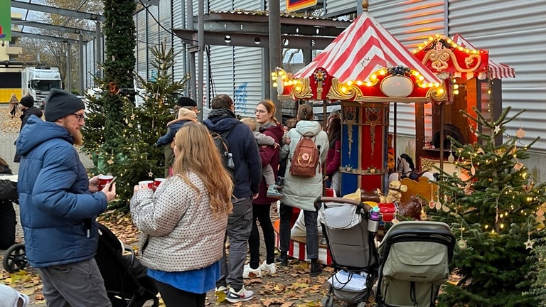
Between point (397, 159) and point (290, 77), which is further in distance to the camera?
point (397, 159)

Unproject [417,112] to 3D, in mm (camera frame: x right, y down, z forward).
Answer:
(2913, -823, 12188)

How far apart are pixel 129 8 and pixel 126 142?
4.28 meters

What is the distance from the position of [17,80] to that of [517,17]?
69.0 meters

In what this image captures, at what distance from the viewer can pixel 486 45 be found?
40.9 feet

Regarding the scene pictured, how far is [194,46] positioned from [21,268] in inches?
279

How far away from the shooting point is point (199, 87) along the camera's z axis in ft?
44.5

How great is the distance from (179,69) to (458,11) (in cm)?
2069

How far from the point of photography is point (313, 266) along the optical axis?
23.2ft

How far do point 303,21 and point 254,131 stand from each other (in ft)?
28.8

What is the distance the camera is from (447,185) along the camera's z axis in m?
5.07

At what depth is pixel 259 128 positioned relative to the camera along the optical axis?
7.14 m

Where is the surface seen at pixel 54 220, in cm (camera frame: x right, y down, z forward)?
(-140, 43, 388)

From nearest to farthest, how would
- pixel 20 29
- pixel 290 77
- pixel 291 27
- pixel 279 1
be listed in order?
1. pixel 290 77
2. pixel 279 1
3. pixel 291 27
4. pixel 20 29

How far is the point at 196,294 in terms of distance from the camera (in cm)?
421

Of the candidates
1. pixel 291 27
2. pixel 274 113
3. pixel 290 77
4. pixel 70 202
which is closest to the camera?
pixel 70 202

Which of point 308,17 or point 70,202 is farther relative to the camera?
point 308,17

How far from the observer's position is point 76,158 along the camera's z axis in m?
3.97

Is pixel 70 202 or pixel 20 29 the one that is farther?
pixel 20 29

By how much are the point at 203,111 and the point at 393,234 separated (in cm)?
1132

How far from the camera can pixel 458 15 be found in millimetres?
13203

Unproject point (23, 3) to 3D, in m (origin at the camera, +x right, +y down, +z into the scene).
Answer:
(-12.41, -7.45, 30.14)

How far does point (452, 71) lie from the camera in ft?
32.5
